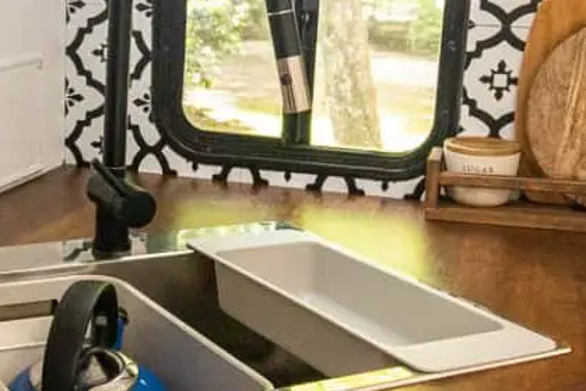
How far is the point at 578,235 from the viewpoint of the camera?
1.85 m

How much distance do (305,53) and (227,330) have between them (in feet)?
2.29

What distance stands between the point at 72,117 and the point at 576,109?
97 centimetres

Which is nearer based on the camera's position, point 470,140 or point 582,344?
point 582,344

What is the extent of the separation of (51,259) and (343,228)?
0.54 metres

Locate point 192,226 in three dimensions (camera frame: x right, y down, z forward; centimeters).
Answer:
(-17, 5, 176)

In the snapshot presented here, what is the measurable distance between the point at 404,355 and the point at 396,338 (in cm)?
30

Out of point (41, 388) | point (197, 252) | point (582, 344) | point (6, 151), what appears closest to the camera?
point (41, 388)

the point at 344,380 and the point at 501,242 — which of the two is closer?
the point at 344,380

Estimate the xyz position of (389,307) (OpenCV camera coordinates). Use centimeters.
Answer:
(14, 17, 156)

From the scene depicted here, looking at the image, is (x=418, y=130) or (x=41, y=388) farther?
(x=418, y=130)

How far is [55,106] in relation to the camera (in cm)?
211

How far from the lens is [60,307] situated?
1088mm

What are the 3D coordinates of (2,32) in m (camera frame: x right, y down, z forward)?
(-0.52, -0.30, 1.85)

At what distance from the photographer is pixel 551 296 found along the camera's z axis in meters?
1.51

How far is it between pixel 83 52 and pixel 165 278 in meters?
0.72

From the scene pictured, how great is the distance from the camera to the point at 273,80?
2.09m

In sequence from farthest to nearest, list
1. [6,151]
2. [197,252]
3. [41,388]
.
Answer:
[6,151]
[197,252]
[41,388]

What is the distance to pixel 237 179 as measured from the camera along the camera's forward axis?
2.12m

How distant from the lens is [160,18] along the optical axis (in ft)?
6.82

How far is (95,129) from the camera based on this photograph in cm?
215

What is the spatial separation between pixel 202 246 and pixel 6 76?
548 mm

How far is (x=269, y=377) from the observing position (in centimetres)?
139
